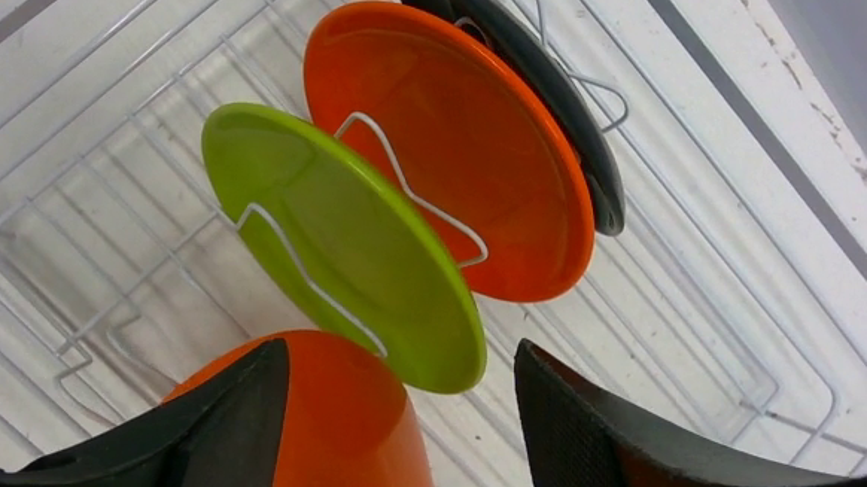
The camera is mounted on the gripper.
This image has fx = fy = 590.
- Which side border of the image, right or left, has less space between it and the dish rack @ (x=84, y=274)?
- Left.
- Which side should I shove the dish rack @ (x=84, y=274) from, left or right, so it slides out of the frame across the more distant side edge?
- Left.
